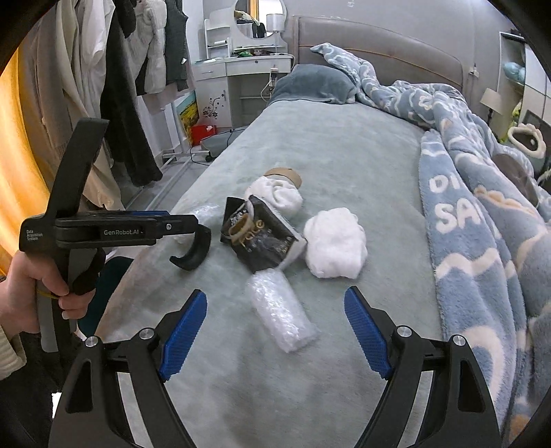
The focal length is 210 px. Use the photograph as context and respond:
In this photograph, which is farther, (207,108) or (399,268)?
(207,108)

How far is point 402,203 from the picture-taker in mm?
264

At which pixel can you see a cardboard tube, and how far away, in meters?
(284, 174), 0.253 meters

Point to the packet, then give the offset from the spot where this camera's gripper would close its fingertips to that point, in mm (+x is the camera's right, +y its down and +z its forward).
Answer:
[260, 238], offset (-14, -31, 58)

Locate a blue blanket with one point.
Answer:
(482,207)

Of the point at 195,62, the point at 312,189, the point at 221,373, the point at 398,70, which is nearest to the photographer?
the point at 221,373

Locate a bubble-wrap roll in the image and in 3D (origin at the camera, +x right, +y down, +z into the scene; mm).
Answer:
[281,310], at (4, 55, 141)

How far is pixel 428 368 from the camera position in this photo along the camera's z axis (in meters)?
0.055

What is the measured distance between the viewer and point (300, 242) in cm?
17.8

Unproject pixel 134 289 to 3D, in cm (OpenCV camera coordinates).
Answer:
(-15.1, 6.1, 18.4)

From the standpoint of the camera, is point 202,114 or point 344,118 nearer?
point 344,118

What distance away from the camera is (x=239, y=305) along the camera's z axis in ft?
0.568

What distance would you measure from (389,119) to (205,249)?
0.787 metres

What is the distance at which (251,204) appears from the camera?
0.198 m

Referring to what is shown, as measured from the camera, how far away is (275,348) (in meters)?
0.147

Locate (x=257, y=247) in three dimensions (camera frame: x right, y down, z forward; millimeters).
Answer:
(-16, 14, 186)

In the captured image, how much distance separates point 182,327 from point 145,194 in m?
1.224

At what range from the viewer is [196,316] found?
95 mm

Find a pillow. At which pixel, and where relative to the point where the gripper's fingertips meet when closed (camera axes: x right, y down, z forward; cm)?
(310,83), offset (16.2, -72.5, 66.5)

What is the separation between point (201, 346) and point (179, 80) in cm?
117.8

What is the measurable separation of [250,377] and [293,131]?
1.602 feet

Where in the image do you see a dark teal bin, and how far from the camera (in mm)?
(110,276), 408 mm

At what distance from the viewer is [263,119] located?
1.845ft
